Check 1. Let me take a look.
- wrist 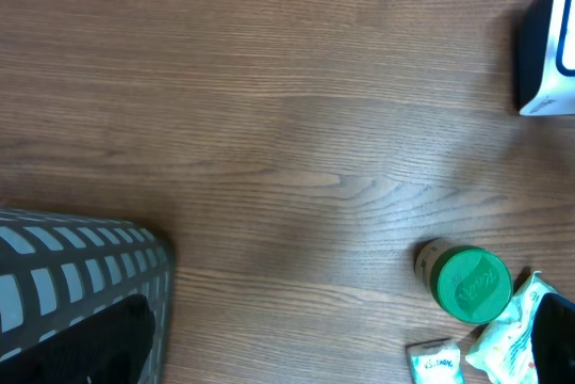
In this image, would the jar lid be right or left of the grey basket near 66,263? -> right
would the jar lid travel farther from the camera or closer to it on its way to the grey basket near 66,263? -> closer
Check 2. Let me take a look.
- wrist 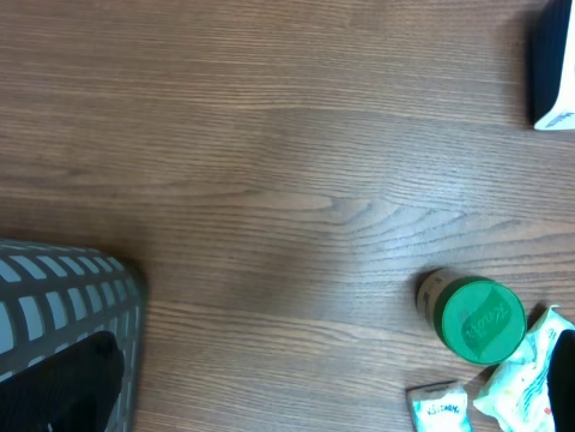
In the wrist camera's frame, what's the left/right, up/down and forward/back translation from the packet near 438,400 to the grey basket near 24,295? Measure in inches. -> 10.5 in left; 4.9 in up; 6.0 in back
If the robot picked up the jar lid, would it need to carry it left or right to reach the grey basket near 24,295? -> left
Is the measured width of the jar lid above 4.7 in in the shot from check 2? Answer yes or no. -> no
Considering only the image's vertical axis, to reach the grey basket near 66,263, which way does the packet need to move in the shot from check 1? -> up
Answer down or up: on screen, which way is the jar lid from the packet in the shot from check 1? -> up
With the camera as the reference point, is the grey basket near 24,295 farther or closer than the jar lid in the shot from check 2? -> closer
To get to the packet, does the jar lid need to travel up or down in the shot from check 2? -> down
